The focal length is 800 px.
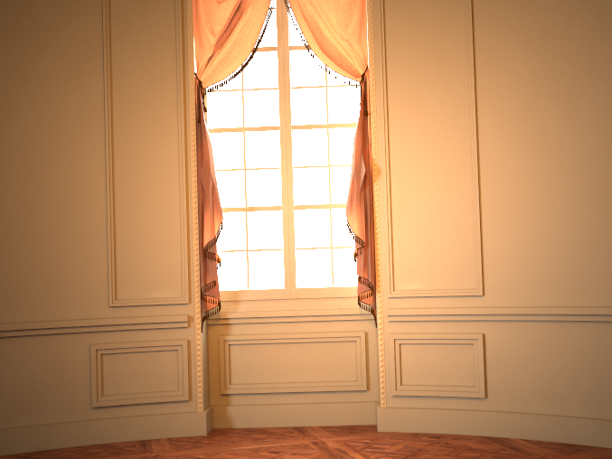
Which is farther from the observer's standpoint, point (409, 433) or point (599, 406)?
point (409, 433)

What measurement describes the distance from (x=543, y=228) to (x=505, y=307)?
600 mm

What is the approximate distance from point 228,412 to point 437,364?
1.65m

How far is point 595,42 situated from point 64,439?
4.47 m

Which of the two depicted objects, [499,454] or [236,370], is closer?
[499,454]

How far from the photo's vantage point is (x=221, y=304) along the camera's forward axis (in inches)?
244

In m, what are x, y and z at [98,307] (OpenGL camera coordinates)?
(-1.49, -0.56, -5.81)

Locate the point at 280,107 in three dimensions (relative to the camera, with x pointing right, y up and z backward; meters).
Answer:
(-0.19, 0.95, -6.23)

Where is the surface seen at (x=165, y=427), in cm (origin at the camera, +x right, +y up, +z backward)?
(-102, -144, -584)

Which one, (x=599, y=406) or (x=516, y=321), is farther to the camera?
(x=516, y=321)

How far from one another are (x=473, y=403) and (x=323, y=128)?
2.34m

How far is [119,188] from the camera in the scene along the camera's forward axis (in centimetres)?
590

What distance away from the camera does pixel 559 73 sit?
528 cm

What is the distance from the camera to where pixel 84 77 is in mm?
5879

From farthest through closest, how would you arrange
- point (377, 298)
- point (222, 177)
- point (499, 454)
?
1. point (222, 177)
2. point (377, 298)
3. point (499, 454)

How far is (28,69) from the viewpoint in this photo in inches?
226

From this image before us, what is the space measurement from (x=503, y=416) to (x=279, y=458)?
1560 mm

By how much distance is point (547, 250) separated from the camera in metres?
5.30

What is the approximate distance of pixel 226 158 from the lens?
6262 mm

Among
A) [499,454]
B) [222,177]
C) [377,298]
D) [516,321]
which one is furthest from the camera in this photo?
[222,177]

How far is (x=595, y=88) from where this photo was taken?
511cm

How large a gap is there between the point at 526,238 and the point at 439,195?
70cm

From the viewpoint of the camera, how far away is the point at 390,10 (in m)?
5.90
